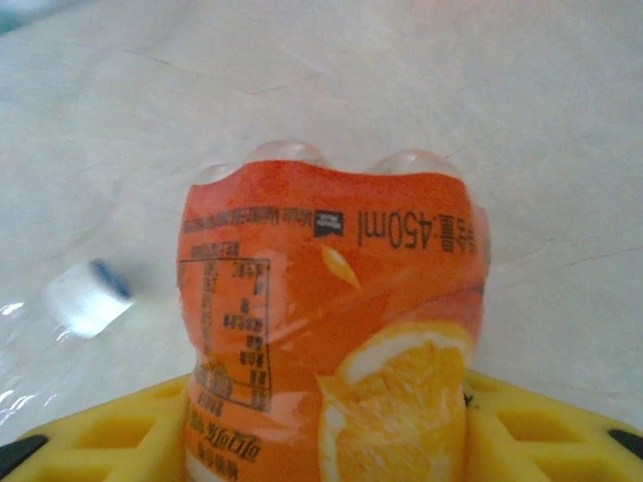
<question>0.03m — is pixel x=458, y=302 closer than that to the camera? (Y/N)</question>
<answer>N</answer>
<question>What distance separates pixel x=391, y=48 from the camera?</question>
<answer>about 0.177m</answer>
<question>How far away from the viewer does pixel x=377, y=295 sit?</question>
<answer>about 0.062m</answer>
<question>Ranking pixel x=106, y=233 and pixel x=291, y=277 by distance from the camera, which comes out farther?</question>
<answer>pixel x=106, y=233</answer>
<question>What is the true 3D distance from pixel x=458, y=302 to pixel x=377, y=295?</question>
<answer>about 0.015m</answer>
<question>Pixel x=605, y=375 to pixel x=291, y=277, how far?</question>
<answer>about 0.138m</answer>
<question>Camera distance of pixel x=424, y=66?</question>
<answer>about 0.172m</answer>
